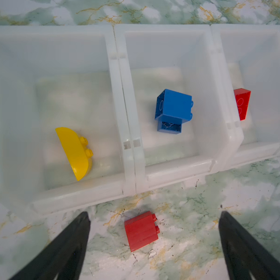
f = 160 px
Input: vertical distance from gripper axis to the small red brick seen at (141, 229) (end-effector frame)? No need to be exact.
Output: Down by 12cm.
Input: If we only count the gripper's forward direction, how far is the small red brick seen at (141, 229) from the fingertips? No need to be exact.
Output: 7cm.
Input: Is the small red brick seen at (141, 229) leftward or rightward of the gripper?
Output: Left.
